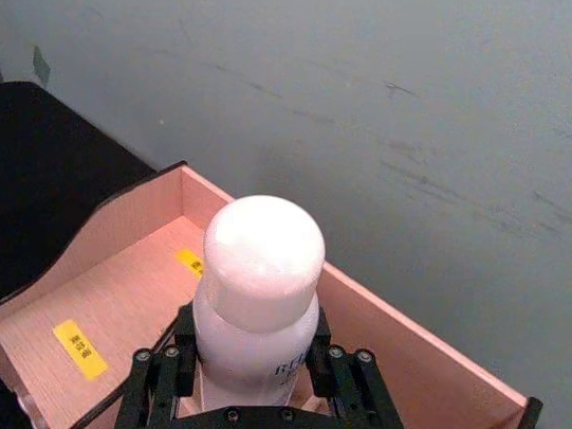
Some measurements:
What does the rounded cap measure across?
I'd put it at 31 mm.
